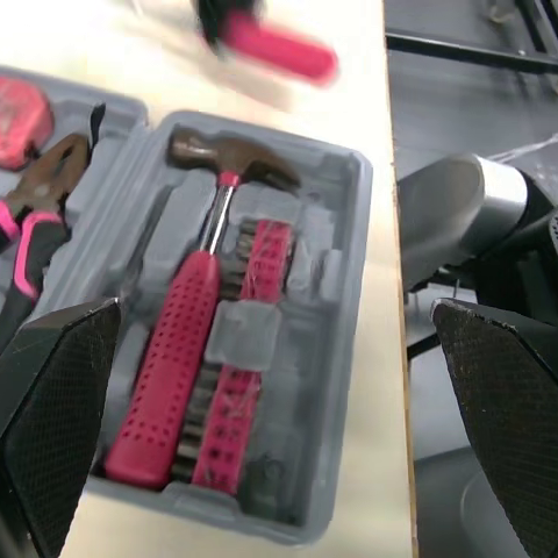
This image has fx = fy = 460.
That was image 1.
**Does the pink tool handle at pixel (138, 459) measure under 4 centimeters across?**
yes

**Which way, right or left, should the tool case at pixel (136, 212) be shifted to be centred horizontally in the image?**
right

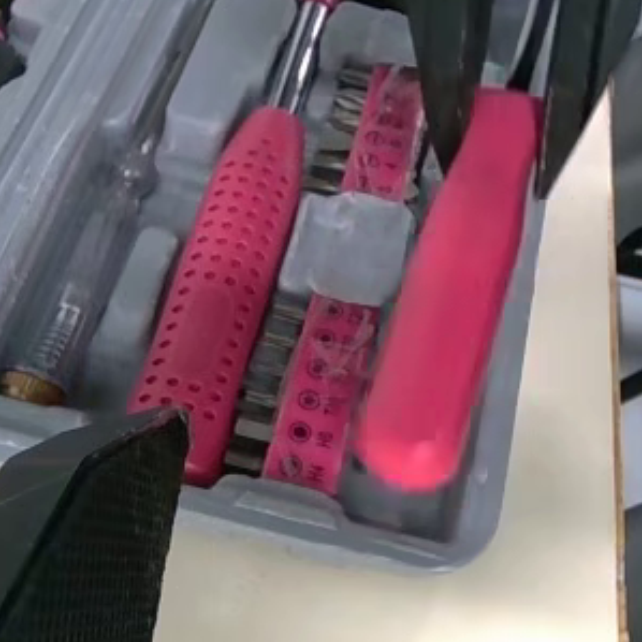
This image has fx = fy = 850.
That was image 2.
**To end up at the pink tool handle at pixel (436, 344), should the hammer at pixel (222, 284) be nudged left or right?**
right

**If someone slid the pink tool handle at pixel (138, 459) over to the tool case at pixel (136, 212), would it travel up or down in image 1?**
up

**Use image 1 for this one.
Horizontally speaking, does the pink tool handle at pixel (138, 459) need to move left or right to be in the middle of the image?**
right

